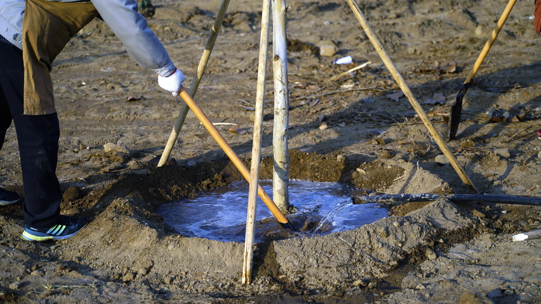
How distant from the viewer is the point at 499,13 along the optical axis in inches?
377

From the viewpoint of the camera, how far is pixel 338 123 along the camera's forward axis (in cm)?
541

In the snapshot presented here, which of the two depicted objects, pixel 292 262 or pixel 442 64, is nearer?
pixel 292 262

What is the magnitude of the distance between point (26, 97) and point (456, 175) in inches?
133

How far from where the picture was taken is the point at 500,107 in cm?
559

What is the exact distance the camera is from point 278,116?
3.34 m

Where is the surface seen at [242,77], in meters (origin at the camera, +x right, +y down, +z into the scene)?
(-0.43, -1.12, 7.01)

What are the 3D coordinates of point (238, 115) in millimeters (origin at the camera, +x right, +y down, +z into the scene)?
(-399, -452, 5766)

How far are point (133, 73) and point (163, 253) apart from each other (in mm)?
4896

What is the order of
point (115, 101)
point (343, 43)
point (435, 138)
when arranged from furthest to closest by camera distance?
point (343, 43) → point (115, 101) → point (435, 138)

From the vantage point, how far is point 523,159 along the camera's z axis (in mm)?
4168

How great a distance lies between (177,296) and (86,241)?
2.85 ft

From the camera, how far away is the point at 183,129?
17.5 ft

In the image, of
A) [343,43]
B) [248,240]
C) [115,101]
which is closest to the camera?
[248,240]

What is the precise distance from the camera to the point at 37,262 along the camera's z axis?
280 centimetres

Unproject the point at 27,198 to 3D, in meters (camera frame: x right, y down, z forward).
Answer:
(-1.53, 0.30, 2.94)

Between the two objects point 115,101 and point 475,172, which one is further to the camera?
point 115,101

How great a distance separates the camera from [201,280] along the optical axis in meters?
2.70

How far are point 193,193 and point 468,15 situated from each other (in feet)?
25.0

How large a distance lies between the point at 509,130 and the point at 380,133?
4.49ft

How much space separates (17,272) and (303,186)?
235cm

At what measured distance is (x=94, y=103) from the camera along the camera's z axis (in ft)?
19.9

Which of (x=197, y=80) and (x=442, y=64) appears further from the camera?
(x=442, y=64)
